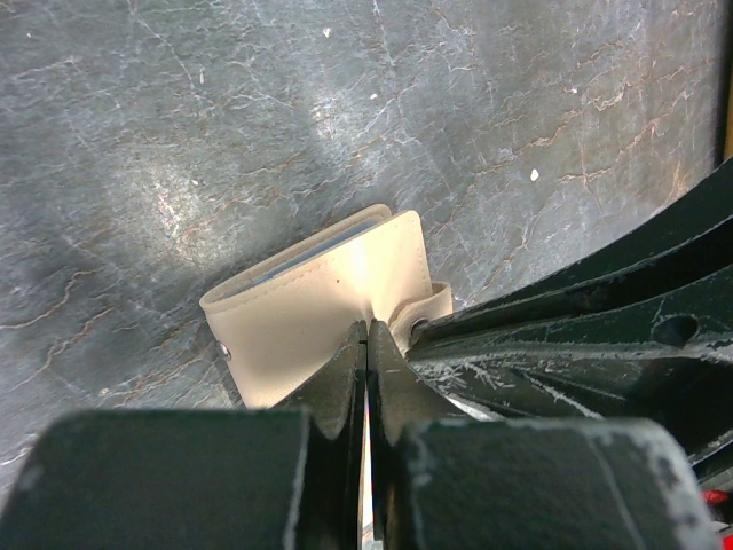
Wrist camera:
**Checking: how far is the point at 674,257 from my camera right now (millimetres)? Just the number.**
115

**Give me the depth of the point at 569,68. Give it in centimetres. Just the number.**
23.6

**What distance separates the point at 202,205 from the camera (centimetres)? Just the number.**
12.6

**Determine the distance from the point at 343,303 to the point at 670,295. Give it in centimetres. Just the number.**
9.0

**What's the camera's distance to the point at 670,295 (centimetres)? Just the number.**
10.8

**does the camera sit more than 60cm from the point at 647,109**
No

